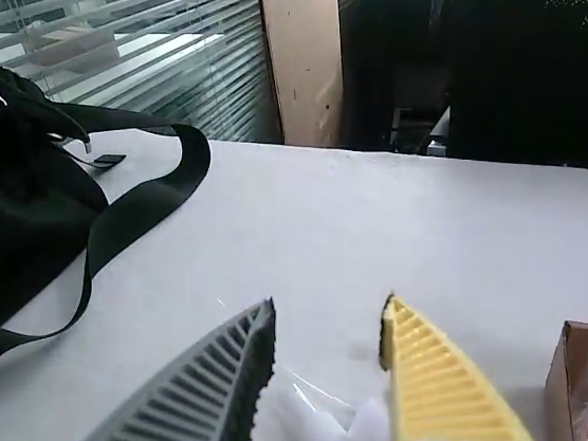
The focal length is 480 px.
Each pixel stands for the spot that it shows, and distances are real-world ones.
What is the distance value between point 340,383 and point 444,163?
264mm

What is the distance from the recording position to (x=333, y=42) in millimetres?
1323

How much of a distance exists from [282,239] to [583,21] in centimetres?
38.6

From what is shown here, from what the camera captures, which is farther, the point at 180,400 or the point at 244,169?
the point at 244,169

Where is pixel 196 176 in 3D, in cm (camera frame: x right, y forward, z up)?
(-9.8, 48.3, 4.5)

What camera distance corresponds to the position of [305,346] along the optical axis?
0.299 metres

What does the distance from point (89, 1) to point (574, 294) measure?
64.6 cm

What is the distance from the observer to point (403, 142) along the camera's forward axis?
1.876 m

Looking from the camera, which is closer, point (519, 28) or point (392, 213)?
point (392, 213)

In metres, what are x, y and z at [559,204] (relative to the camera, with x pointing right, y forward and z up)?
(0.216, 0.383, 0.013)

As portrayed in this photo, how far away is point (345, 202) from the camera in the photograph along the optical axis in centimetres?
42.4

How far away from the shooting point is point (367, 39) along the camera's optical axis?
5.291 ft

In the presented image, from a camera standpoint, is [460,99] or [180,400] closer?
[180,400]

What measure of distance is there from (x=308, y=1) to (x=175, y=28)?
1.510 ft

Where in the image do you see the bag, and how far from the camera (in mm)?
(20, 200), 375 mm

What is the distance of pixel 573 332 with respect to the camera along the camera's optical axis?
0.225 m

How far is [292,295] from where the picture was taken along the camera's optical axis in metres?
0.336

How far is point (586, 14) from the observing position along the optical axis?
47.3 centimetres
